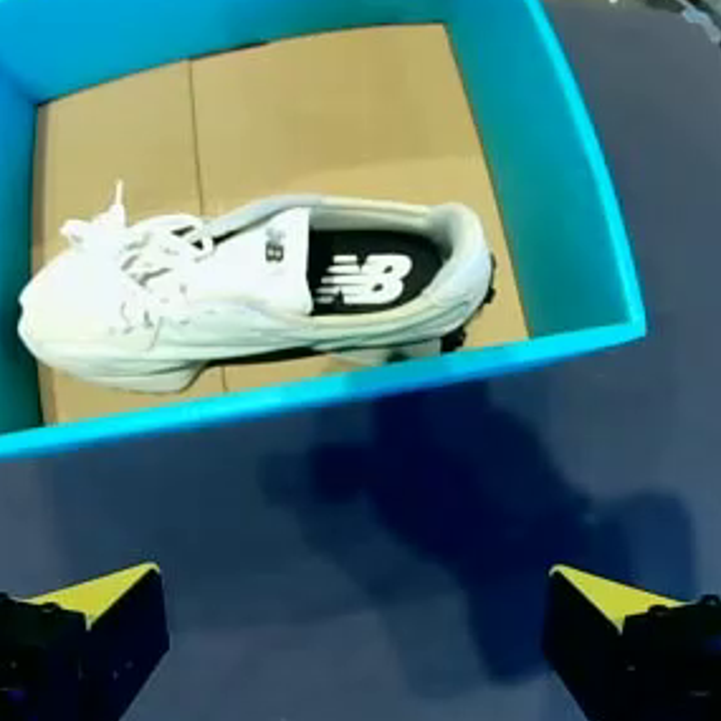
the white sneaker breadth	8.0 cm
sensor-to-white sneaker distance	24.4 cm
